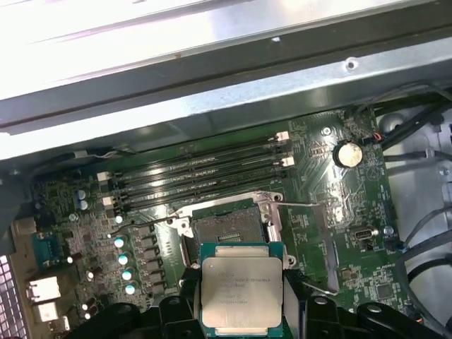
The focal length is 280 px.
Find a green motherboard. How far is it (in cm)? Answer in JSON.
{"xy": [85, 203], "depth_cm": 23.6}
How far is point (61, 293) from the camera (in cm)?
21.9
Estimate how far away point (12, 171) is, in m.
0.18
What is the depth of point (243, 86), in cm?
9.0
